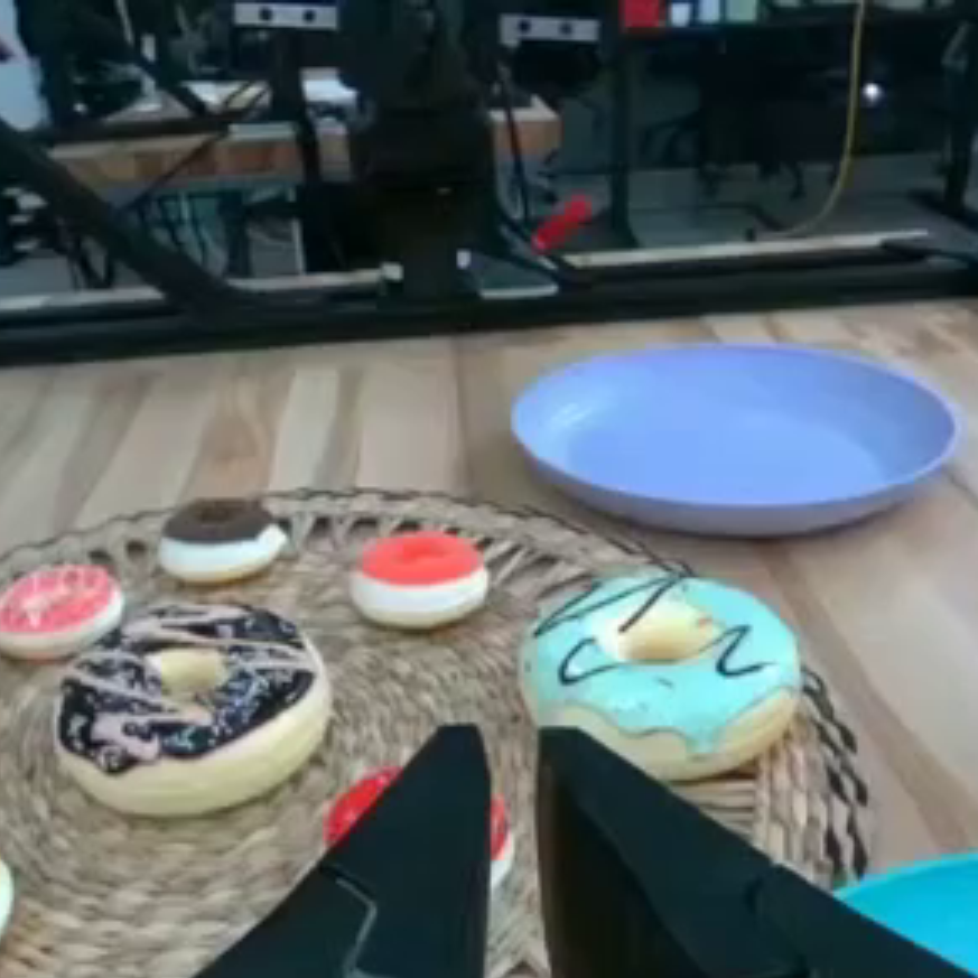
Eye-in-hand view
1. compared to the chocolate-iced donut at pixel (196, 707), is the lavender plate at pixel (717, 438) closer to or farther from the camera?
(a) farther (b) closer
(a)
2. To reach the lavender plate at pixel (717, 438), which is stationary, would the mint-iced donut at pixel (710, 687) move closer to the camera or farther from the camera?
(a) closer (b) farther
(b)
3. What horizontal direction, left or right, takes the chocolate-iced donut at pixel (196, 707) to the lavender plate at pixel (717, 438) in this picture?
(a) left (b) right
(b)
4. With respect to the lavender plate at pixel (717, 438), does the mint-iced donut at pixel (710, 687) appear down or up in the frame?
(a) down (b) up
(a)
